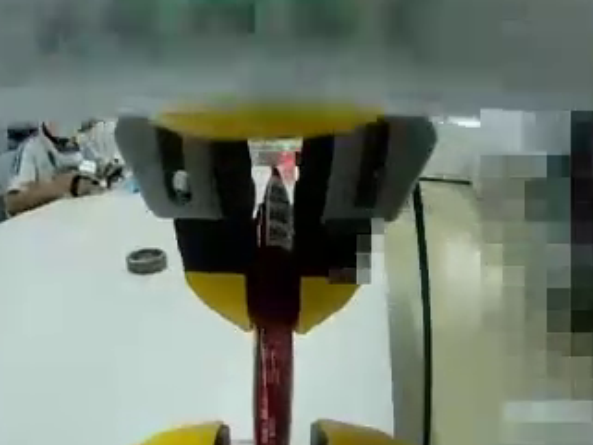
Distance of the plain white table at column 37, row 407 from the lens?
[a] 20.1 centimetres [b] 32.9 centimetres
[b] 32.9 centimetres
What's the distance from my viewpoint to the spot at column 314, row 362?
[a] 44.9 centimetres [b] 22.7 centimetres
[a] 44.9 centimetres
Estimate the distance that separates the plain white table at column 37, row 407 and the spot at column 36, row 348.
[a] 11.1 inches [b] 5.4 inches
[b] 5.4 inches
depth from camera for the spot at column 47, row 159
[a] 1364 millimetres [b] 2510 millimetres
[a] 1364 millimetres
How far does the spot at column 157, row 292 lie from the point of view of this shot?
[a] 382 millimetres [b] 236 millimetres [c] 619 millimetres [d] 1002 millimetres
[c] 619 millimetres
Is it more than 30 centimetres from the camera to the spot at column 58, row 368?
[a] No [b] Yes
[b] Yes
